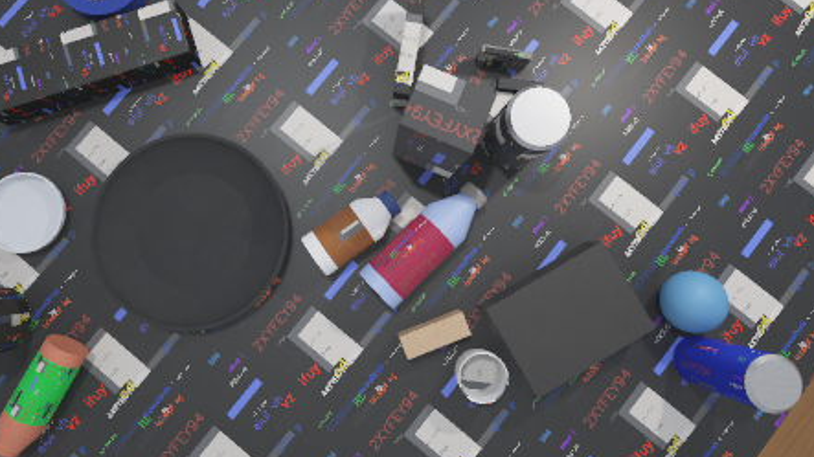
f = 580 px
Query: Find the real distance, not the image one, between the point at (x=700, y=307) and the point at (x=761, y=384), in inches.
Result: 3.7 inches.
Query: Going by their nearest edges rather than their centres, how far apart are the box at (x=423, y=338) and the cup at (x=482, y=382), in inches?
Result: 0.7 inches.
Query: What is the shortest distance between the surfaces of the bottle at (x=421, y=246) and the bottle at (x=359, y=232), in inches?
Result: 0.4 inches.
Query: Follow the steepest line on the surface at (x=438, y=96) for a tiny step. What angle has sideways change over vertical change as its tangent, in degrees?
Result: 90 deg.
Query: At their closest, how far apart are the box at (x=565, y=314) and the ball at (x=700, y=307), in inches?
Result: 0.9 inches.
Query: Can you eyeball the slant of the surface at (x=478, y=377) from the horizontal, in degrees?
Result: 1 deg.
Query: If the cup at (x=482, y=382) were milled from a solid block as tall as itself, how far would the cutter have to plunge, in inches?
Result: 1.6 inches.
